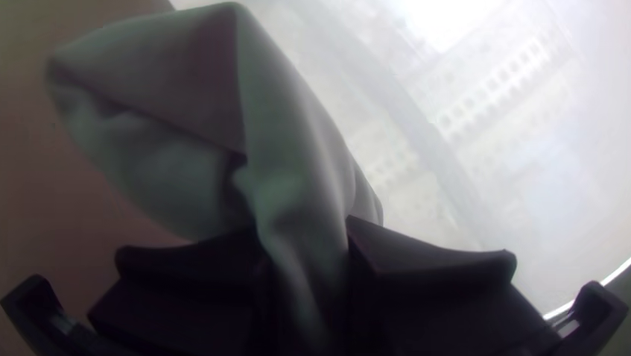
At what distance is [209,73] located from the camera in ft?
0.350

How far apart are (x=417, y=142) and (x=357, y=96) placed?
0.160m

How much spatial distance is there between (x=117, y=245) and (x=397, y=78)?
0.530 meters

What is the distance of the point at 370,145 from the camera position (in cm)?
55.1

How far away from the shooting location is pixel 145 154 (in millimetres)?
112

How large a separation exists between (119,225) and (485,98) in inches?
23.59

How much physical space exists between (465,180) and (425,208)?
11.3 centimetres

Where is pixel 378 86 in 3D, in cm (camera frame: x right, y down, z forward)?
(13.0, -18.6, 49.0)

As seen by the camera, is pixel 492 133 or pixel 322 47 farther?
pixel 322 47

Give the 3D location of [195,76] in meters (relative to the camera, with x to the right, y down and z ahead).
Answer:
(-0.059, -0.048, 0.108)

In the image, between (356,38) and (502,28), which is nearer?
(502,28)

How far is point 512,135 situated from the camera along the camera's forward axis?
0.386 m

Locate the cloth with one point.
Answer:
(287, 166)

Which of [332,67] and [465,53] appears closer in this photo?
[465,53]

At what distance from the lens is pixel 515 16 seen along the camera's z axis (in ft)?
0.949

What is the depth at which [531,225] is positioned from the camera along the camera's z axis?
1.380 feet

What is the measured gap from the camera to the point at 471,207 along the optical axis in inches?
19.17

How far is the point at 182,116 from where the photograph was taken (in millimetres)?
115
